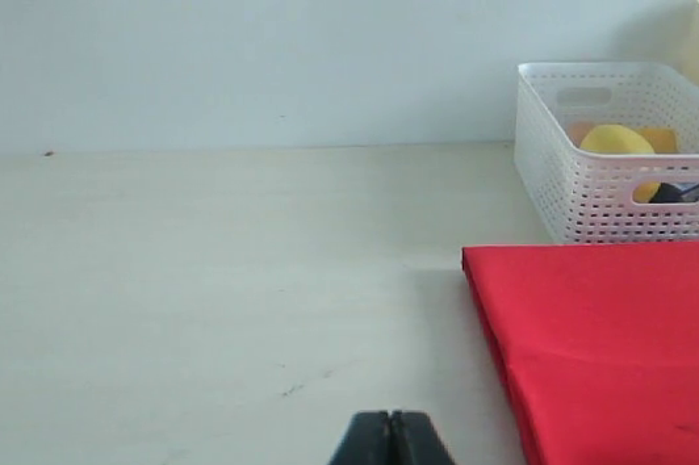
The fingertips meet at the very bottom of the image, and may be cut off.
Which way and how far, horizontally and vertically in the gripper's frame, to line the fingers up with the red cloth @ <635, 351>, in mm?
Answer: right: 144 millimetres, down: 99 millimetres
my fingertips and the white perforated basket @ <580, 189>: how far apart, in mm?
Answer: 382 millimetres
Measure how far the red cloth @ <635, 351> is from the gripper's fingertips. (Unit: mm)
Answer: 301 millimetres
